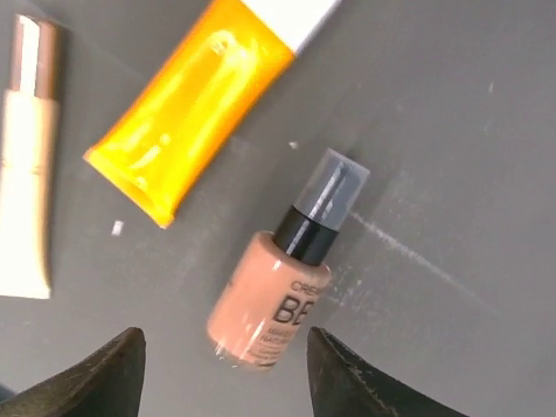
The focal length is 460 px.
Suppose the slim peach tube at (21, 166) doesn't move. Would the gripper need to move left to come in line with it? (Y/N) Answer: Y
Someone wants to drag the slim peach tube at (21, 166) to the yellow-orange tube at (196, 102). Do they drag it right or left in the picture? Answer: right
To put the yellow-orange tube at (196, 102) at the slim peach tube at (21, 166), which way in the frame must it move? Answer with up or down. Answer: down
